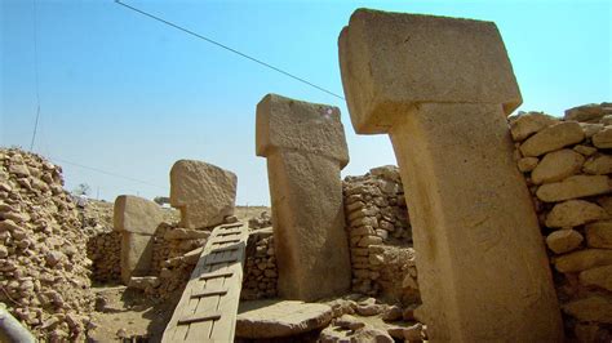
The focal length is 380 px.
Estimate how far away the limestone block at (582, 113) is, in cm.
253.9
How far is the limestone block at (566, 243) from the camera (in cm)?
217.8
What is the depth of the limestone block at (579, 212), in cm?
215.0
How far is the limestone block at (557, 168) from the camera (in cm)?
224.4
